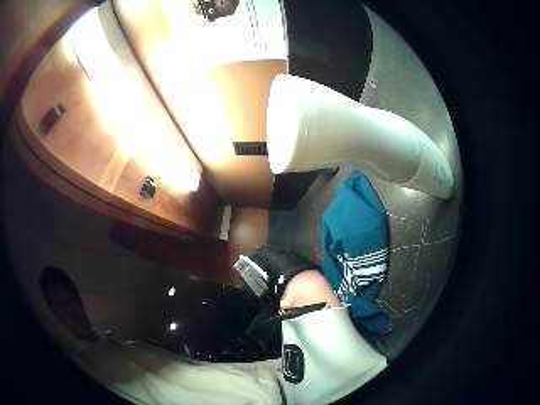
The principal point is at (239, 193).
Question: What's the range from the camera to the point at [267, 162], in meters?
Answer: 0.584

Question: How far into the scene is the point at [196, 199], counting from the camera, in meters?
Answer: 0.658

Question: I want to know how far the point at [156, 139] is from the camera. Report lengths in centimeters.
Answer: 35.2

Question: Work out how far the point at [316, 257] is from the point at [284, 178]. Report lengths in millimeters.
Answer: 429

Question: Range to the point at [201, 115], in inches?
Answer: 15.1

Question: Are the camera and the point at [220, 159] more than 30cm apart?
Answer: yes

